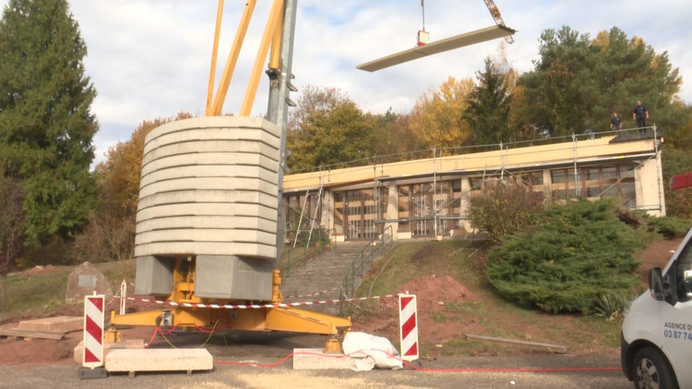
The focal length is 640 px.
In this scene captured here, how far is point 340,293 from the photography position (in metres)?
17.9

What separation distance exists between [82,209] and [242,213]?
90.3 feet

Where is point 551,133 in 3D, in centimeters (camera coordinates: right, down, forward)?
(1278, -381, 4009)

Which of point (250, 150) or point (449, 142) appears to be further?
point (449, 142)

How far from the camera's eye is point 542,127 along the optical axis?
41.3 m

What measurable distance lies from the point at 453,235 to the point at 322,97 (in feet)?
73.8

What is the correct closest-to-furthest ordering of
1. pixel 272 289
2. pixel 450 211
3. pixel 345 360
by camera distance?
pixel 345 360 < pixel 272 289 < pixel 450 211

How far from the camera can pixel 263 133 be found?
11.1 meters

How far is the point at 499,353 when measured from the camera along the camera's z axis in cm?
1195

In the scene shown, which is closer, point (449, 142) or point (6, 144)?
point (6, 144)

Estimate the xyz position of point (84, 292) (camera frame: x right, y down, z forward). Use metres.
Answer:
(-8.48, 3.19, 20.89)

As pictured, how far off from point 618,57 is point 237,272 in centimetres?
3148

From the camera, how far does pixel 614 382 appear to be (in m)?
8.16

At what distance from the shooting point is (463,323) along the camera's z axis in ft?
49.1

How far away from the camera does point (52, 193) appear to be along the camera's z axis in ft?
113

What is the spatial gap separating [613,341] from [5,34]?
35161 millimetres

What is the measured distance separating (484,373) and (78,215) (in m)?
30.7

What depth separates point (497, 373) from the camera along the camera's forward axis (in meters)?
8.99

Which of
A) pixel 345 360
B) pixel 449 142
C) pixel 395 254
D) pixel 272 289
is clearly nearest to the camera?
pixel 345 360

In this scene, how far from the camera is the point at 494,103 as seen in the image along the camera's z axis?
3788 centimetres

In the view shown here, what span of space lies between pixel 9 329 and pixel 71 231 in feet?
74.9

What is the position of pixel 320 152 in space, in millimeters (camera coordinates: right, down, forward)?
(-1526, -2502, 38719)

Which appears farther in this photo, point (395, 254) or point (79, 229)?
point (79, 229)
